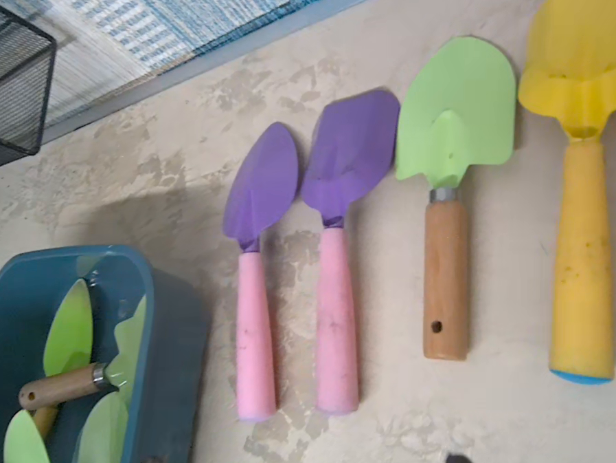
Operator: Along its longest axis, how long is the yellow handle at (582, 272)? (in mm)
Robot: 101 mm
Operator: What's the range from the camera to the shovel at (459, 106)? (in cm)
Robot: 27.9 cm
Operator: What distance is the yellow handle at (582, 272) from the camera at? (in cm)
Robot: 20.7 cm
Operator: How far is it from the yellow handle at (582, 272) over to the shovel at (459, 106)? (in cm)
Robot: 11.7 cm
